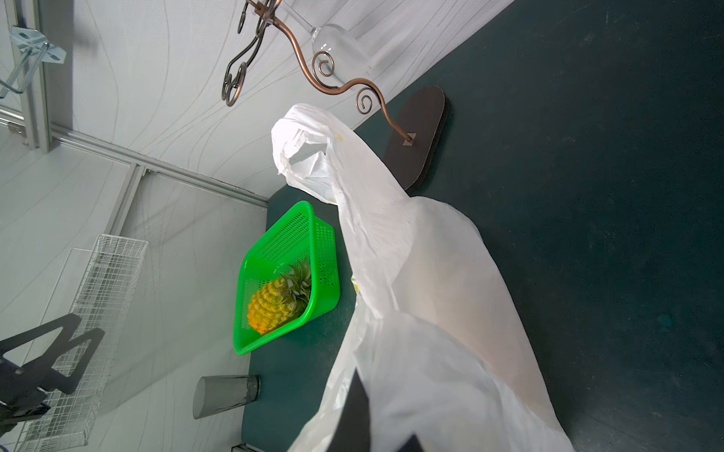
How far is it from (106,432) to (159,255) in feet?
1.274

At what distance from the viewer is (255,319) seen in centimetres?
60.3

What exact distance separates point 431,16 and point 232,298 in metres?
0.907

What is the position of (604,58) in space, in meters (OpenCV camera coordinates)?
(0.310, -0.200, 0.335)

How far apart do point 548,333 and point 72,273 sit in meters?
0.961

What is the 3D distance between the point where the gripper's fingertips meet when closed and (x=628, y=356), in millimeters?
309

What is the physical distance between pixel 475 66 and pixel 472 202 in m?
0.257

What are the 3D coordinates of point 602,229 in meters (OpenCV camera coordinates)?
(0.267, 0.010, 0.292)

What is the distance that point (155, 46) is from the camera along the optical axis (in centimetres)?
50.4

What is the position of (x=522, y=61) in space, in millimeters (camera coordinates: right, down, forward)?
(249, -245, 417)

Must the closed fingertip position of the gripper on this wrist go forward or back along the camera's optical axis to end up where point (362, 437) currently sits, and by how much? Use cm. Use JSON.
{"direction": "back", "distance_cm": 3.0}

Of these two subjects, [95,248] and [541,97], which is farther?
[95,248]

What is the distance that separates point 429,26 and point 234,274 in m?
0.864

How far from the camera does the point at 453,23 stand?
50.1 cm

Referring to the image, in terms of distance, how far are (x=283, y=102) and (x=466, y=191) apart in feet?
1.625

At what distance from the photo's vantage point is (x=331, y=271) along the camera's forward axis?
57.3cm

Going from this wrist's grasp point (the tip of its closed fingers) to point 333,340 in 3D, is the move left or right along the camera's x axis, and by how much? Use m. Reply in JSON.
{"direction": "left", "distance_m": 0.080}

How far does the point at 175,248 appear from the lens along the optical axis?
0.767m

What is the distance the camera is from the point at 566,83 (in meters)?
0.360

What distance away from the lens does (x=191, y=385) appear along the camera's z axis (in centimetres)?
70.7

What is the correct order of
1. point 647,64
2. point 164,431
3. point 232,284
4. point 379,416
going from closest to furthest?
point 379,416
point 647,64
point 164,431
point 232,284

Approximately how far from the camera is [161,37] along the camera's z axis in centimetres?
48.9

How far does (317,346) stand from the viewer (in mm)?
579

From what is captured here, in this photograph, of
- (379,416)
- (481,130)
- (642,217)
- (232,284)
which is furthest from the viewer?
(232,284)

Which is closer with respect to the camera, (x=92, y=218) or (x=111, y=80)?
(x=111, y=80)

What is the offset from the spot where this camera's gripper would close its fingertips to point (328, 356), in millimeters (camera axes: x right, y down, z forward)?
(-90, 221, 451)

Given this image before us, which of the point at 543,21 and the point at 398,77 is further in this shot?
the point at 398,77
